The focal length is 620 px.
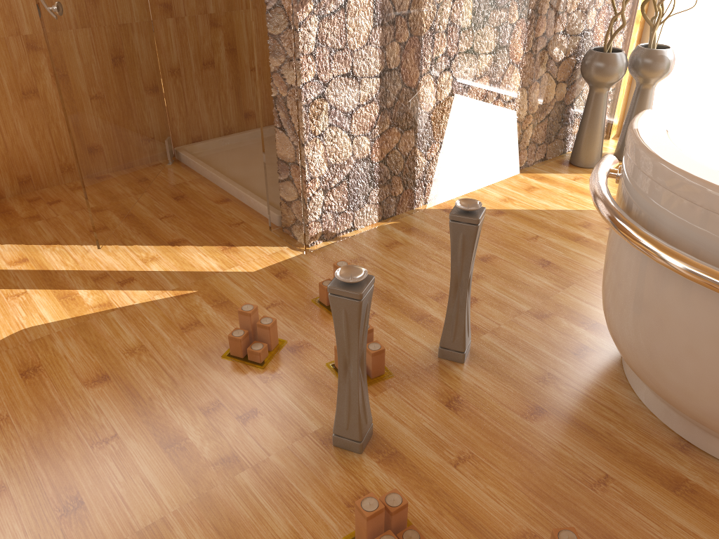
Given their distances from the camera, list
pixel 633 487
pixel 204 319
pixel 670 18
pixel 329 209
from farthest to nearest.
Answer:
pixel 670 18 > pixel 329 209 > pixel 204 319 > pixel 633 487

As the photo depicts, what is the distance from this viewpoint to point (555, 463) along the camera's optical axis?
146cm

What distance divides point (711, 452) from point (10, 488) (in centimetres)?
162

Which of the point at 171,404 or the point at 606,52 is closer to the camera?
the point at 171,404

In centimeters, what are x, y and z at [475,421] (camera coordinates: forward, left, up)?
(158, -29, -39)

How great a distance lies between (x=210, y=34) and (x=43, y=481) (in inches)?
90.4

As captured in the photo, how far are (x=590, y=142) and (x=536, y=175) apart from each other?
0.31 m

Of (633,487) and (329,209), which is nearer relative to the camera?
(633,487)

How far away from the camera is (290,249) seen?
92.3 inches

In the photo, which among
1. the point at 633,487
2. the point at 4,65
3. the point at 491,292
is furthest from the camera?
the point at 4,65

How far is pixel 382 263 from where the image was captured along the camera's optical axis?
2254 mm

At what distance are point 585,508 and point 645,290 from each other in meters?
0.49

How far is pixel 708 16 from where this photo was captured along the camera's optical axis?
9.65 feet

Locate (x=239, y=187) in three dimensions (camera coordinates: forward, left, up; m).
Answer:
(2.73, 0.53, 0.36)

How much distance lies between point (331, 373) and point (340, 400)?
30cm

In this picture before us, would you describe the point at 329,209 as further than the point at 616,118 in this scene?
No

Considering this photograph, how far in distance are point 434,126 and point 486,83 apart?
0.31m

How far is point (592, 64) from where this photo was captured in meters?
2.78

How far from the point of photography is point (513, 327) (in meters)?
1.92

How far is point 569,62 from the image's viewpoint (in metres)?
2.87

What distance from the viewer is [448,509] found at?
1.35 m

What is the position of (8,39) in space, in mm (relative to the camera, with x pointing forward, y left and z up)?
(2518, 1421, 930)

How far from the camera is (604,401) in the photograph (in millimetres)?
1638
